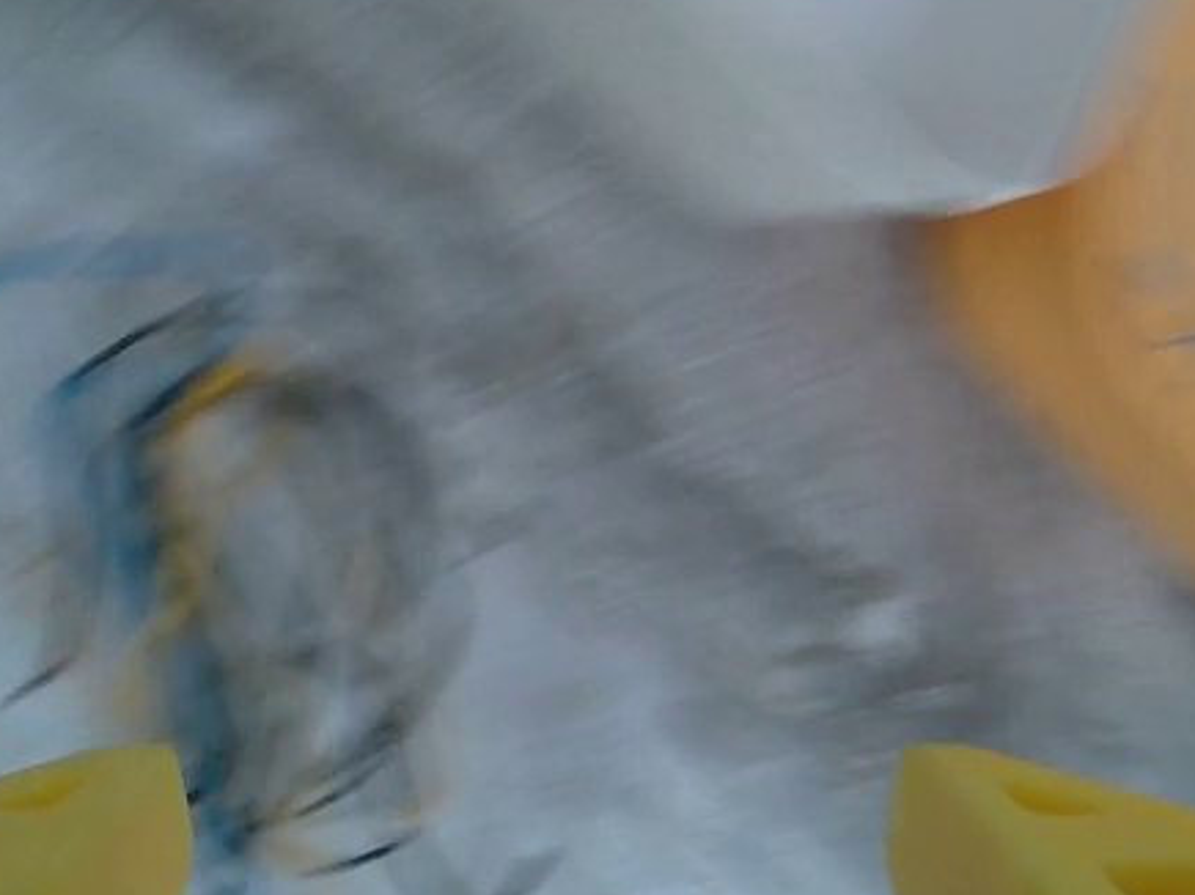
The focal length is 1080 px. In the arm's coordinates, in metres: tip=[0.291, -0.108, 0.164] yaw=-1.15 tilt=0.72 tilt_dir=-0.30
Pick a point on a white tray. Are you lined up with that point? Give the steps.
White tray: pixel (921, 61)
Spot straight below the gripper: (182, 618)
Gap right in the picture ≈ 0.179 m
Gap up in the picture ≈ 0.138 m
Picture right, in the arm's axes = (cos(yaw), sin(yaw)) = (cos(-1.15), sin(-1.15)) = (0.408, -0.913)
Picture up, in the arm's axes = (-sin(yaw), cos(yaw)) = (0.913, 0.408)
Move = gap right · picture right + gap up · picture up = 0.179 · (0.408, -0.913) + 0.138 · (0.913, 0.408) = (0.199, -0.107) m
Goal = tip + move = (0.291, -0.108) + (0.199, -0.107) = (0.490, -0.215) m
Distance to move = √(0.199² + (-0.107)²) = 0.226 m
Lined up (within 0.02 m)? 0.226 ≥ 0.02, so no
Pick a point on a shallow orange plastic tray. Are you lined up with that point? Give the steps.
Shallow orange plastic tray: pixel (1182, 308)
Spot straight below the gripper: (182, 618)
Gap right in the picture ≈ 0.324 m
Gap up in the picture ≈ 0.085 m
Picture right, in the arm's axes = (cos(yaw), sin(yaw)) = (cos(-1.15), sin(-1.15)) = (0.408, -0.913)
Picture up, in the arm's axes = (-sin(yaw), cos(yaw)) = (0.913, 0.408)
Move = gap right · picture right + gap up · picture up = 0.324 · (0.408, -0.913) + 0.085 · (0.913, 0.408) = (0.210, -0.261) m
Goal = tip + move = (0.291, -0.108) + (0.210, -0.261) = (0.501, -0.369) m
Distance to move = √(0.210² + (-0.261)²) = 0.335 m
Lined up (within 0.02 m)? 0.335 ≥ 0.02, so no
